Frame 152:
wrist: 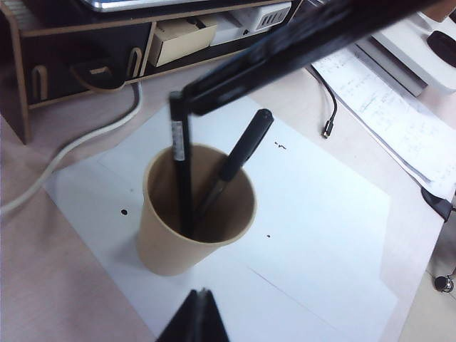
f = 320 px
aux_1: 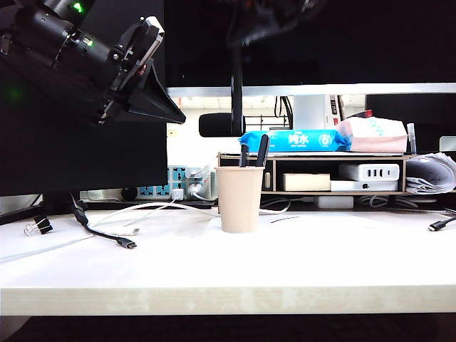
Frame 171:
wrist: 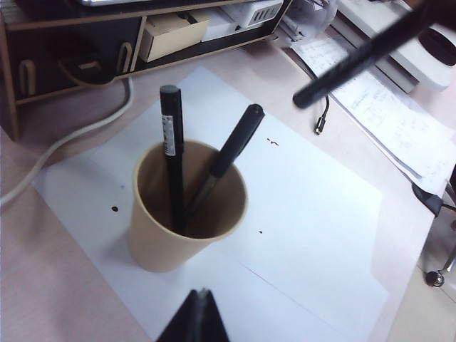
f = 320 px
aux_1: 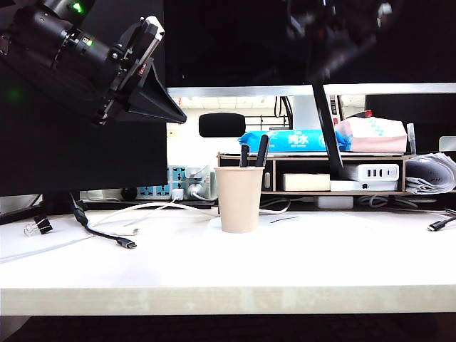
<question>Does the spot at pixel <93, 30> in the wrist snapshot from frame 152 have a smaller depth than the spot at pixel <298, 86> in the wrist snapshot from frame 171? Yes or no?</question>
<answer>yes</answer>
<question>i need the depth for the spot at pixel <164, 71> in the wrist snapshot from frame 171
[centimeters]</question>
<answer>~39.2 centimetres</answer>
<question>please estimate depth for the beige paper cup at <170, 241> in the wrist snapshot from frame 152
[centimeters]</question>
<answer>~19.4 centimetres</answer>
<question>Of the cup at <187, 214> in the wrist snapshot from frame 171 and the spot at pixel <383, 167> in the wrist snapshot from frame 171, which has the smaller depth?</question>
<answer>the cup at <187, 214> in the wrist snapshot from frame 171</answer>
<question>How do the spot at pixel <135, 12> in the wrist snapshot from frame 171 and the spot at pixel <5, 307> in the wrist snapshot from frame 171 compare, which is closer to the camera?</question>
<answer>the spot at pixel <5, 307> in the wrist snapshot from frame 171</answer>
